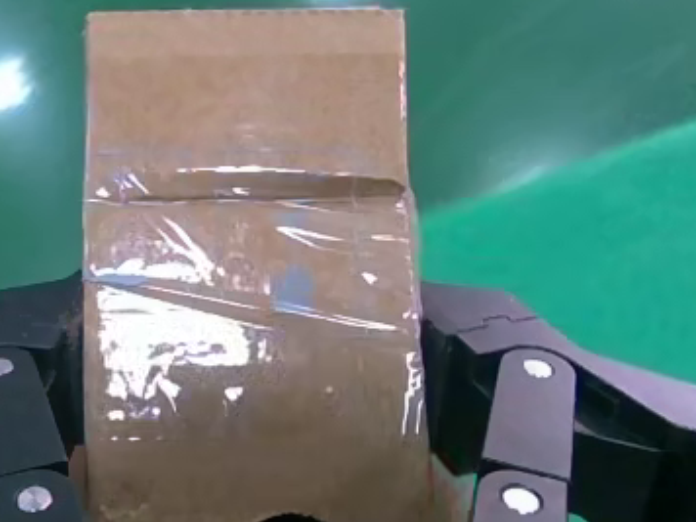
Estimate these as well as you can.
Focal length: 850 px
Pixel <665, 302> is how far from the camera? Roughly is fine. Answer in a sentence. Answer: Along the camera's viewing axis, pixel <665, 302> is 64 cm out.
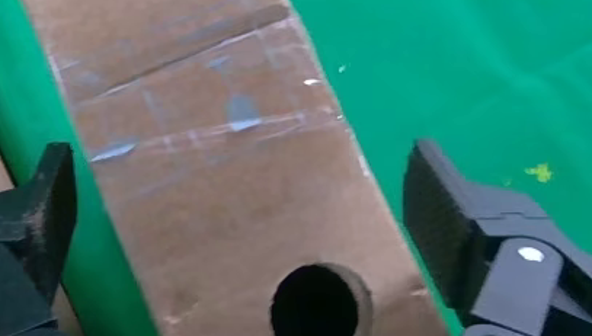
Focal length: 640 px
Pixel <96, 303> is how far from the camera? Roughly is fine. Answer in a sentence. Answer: Along the camera's viewing axis, pixel <96, 303> is 34 cm out.
